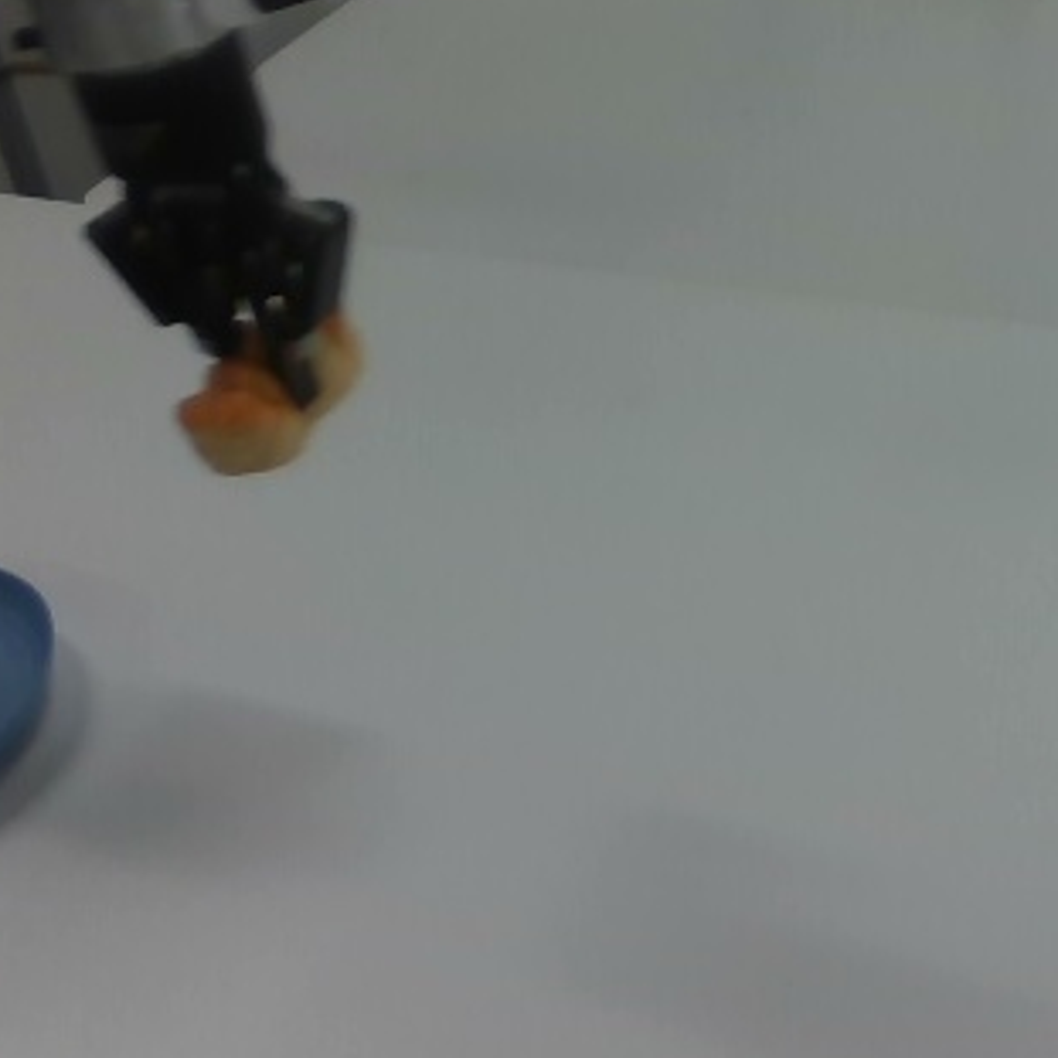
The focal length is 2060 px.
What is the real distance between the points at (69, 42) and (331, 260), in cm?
14.4
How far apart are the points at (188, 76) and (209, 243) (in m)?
0.081
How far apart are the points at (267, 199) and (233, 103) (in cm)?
4.4
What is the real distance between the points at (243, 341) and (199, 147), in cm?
12.5
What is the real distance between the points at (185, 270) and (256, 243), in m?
0.041
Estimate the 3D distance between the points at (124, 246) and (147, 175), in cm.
7.5
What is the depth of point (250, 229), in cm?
90.8
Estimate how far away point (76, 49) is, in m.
0.850
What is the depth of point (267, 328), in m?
0.933
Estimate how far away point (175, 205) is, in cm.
91.9
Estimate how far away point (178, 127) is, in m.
0.872
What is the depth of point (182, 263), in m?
0.928
